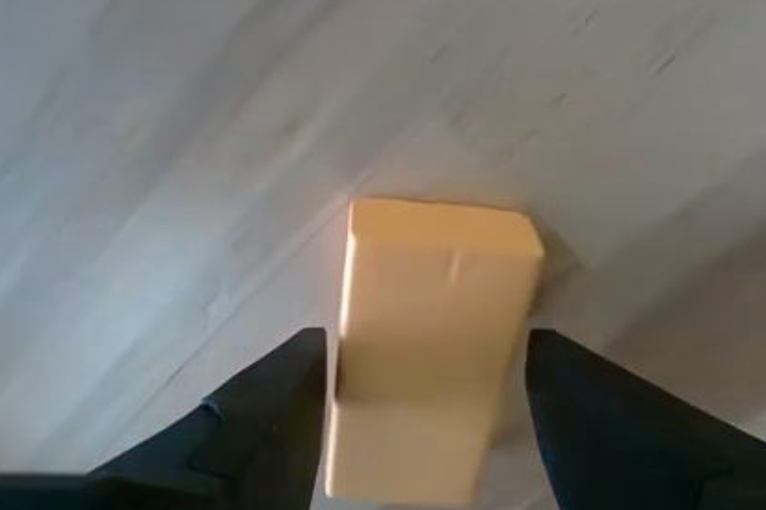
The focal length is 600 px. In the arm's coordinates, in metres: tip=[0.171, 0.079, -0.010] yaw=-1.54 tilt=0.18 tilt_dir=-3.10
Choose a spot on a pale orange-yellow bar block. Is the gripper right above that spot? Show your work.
Pale orange-yellow bar block: pixel (430, 334)
Where the gripper would land: (437, 360)
Gap right in the picture ≈ -0.003 m
Gap up in the picture ≈ 0.012 m
Picture right, in the arm's axes = (cos(yaw), sin(yaw)) = (cos(-1.54), sin(-1.54)) = (0.031, -1.000)
Picture up, in the arm's axes = (-sin(yaw), cos(yaw)) = (1.000, 0.031)
Move = gap right * picture right + gap up * picture up = -0.003 * (0.031, -1.000) + 0.012 * (1.000, 0.031) = (0.012, 0.003) m
New position = tip + move = (0.171, 0.079) + (0.012, 0.003) = (0.183, 0.082) m
Distance to move = sqrt(0.012^2 + 0.003^2) = 0.012 m
Lined up (within 0.02 m)? 0.012 < 0.02, so yes
